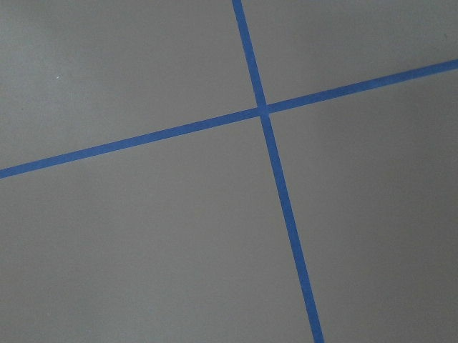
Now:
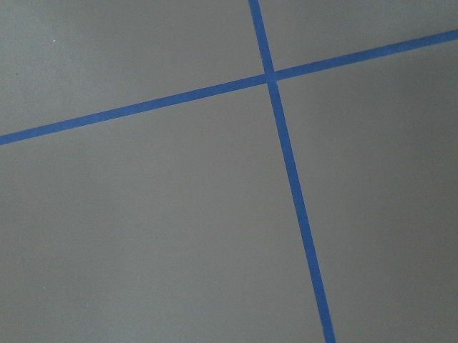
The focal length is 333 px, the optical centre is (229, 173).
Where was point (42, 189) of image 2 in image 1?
[46, 218]
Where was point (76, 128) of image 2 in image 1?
[78, 161]
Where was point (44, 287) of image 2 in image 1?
[48, 314]
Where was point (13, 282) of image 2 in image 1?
[18, 309]
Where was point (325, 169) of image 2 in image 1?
[316, 199]
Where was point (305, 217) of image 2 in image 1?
[298, 245]
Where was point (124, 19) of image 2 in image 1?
[124, 56]
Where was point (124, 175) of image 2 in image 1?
[124, 205]
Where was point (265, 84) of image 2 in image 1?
[258, 117]
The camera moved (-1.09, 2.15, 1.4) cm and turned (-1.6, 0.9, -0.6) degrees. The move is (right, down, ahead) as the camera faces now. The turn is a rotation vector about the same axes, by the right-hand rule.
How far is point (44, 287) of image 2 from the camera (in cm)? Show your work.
Match in image 1: (48, 314)
Lens distortion: small
Corrected for the turn = (48, 314) rotated by (1.6, -0.9, 0.6) degrees = (42, 302)
Disparity in y = 302 - 287 = 15 px
Pixels from centre = 302 - 173 = 129 px
Depth = (focal length * move down - pixels from centre * move ahead) / disparity = (333 * 2.15 - 129 * 1.4) / 15 = (715.95 - 180.6) / 15 = 535.35 / 15 = 35.7 cm
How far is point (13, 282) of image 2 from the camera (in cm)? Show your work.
Match in image 1: (18, 309)
Lens distortion: small
Corrected for the turn = (18, 309) rotated by (1.6, -0.9, 0.6) degrees = (12, 297)
Disparity in y = 297 - 282 = 15 px
Pixels from centre = 297 - 173 = 124 px
Depth = (focal length * move down - pixels from centre * move ahead) / disparity = (333 * 2.15 - 124 * 1.4) / 15 = (715.95 - 173.6) / 15 = 542.35 / 15 = 36.2 cm
